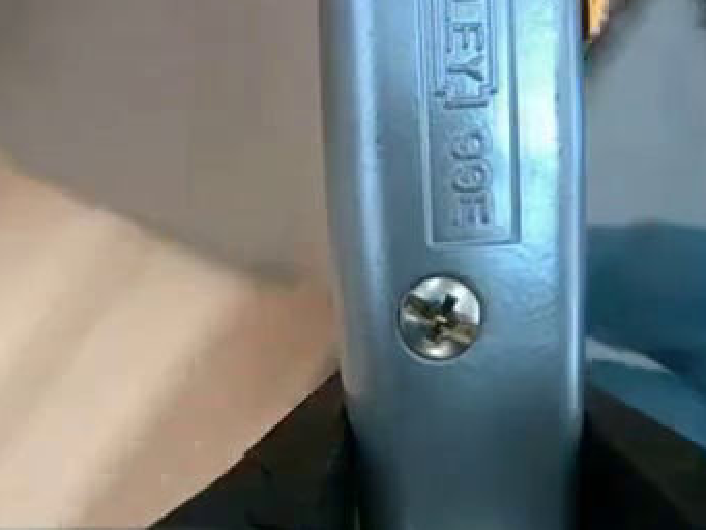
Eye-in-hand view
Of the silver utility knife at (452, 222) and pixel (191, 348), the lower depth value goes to the silver utility knife at (452, 222).
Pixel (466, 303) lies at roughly 7 cm from the camera.
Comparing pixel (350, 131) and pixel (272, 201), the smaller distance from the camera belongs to pixel (350, 131).
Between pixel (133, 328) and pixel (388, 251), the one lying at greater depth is pixel (133, 328).
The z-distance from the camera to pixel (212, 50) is 23 cm.
